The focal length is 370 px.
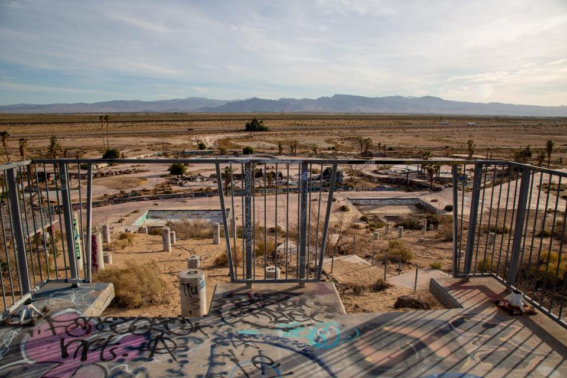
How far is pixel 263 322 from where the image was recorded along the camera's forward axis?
3.94 meters

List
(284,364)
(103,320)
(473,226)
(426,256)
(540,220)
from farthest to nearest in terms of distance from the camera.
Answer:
(540,220) → (426,256) → (473,226) → (103,320) → (284,364)

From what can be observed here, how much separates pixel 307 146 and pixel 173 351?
6735cm

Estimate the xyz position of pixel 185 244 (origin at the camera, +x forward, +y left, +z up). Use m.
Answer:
(14.31, 3.86, -2.19)

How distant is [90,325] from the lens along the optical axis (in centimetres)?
385

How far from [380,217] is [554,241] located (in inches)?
444

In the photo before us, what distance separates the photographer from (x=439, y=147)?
71938 mm

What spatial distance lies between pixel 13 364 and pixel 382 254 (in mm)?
12899

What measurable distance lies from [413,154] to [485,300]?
5977cm

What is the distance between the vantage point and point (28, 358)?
132 inches

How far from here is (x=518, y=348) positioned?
140 inches

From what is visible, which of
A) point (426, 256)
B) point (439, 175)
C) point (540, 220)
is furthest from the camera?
point (439, 175)

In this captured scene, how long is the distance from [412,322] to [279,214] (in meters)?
22.1

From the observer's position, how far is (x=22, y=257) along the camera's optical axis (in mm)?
4359

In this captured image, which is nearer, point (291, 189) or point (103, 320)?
point (103, 320)

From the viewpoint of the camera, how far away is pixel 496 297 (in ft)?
14.9

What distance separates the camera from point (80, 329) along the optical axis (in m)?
3.78

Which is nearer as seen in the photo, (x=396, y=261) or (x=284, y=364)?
(x=284, y=364)

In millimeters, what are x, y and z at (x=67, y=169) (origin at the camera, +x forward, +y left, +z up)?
(4660, 2764, 245)

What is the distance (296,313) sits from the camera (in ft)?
13.6

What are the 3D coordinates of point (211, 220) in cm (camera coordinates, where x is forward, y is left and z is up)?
(2541, 504, -216)

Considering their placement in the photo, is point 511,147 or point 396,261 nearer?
point 396,261

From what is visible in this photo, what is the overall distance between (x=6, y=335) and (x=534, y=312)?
5683 mm
